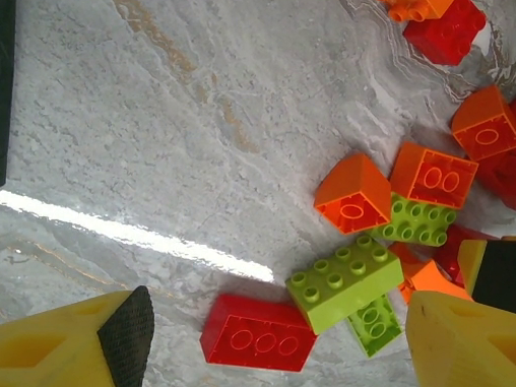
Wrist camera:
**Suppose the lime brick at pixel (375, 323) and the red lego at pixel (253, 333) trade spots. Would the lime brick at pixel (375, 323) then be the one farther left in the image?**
yes

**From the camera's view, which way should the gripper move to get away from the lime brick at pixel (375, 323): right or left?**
left

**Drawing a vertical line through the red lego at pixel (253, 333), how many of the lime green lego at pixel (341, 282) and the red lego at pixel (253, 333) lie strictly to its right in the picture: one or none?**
one

